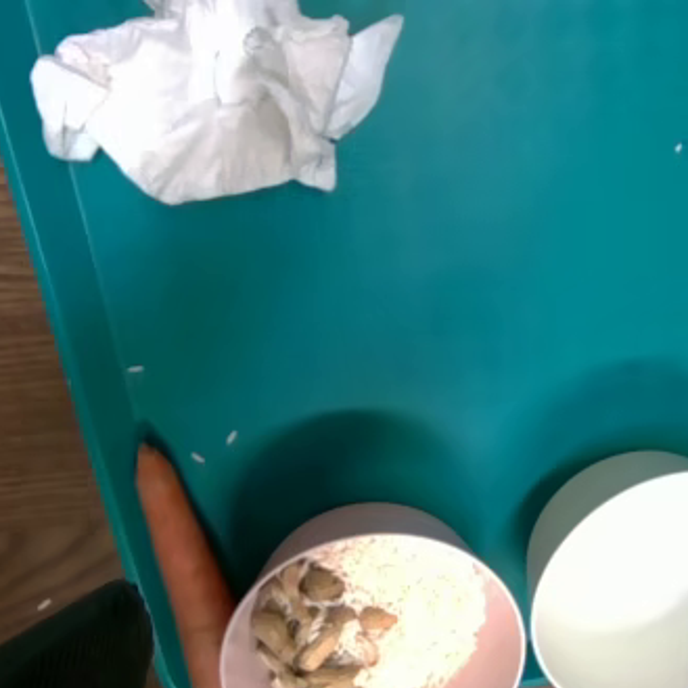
Q: How far do I shift left or right to line up with the tray at <494, 316>? Reply in plain English.
A: Maybe 2.8 cm to the right.
Q: What direction, left or right, puts the gripper in line with the carrot at <193, 576>? Reply in plain English.
A: Left, as far as I can tell.
Q: If I wanted my jaws lined up with the bowl at <666, 532>, how far would I slide sideways? Reply in plain English.
A: 10.7 cm to the right to line up with the bowl at <666, 532>.
Q: If the hand keeps moving straight where it points, how far until the fingertips are level with the bowl at <666, 532>? Reply in plain English.
A: The bowl at <666, 532> is 17.0 cm ahead.
Q: Quick check: fingertips to the carrot at <193, 576>, along the approach axis, how far? Reply in plain English.
A: Around 14.0 cm forward.
